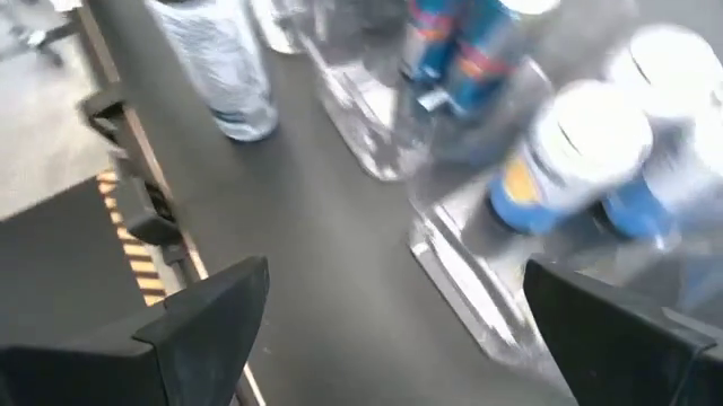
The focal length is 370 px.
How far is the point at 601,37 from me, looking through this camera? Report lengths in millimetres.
433 millimetres
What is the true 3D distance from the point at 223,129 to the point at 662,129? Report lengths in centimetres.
35.4 centimetres
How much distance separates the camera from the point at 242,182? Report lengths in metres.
0.351 metres
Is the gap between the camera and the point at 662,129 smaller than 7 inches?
no
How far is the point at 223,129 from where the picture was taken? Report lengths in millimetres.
342 millimetres
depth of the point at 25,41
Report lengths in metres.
1.422 metres
